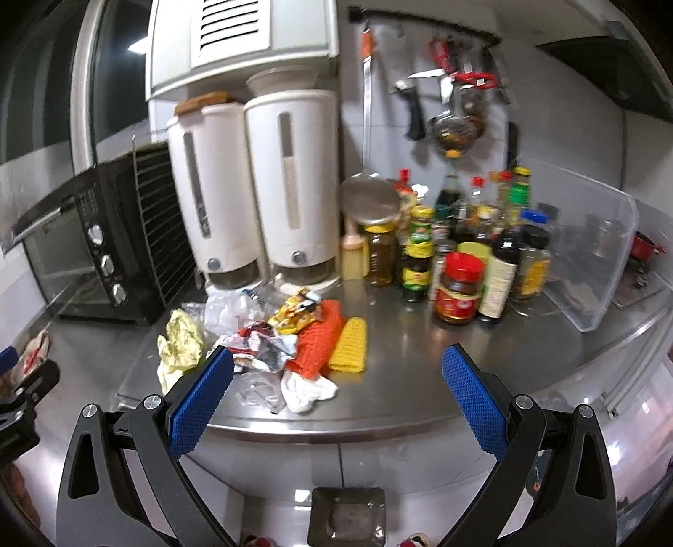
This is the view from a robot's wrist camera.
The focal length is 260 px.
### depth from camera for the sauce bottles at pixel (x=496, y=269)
I'd estimate 369mm.

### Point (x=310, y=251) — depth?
482mm or so.

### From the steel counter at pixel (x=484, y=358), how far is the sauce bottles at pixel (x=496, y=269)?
Around 146mm.

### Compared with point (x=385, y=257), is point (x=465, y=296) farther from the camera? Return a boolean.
False

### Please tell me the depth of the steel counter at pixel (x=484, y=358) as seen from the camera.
It's roughly 353mm from the lens.

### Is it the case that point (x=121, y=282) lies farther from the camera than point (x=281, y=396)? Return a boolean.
True

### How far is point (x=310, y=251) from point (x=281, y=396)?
It comes to 265mm.

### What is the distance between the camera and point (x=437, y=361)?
Somewhere near 361mm.

